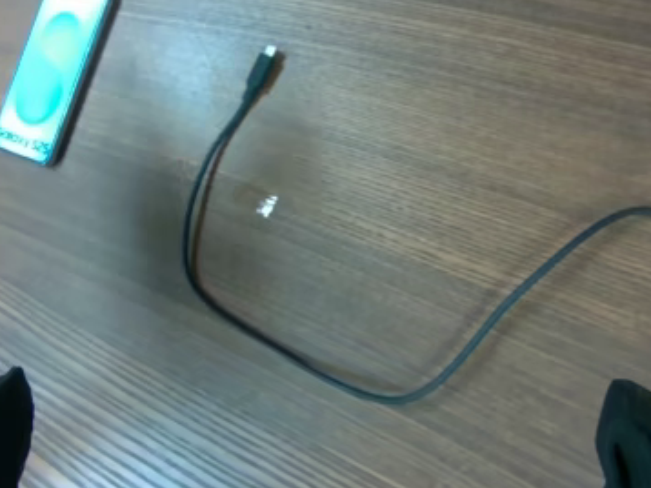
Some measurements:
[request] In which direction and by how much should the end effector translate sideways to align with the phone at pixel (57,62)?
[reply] 20.4cm to the left
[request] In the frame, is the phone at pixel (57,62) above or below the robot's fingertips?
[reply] above
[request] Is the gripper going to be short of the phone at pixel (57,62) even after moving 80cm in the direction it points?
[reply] no
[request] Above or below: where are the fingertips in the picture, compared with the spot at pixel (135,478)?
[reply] above
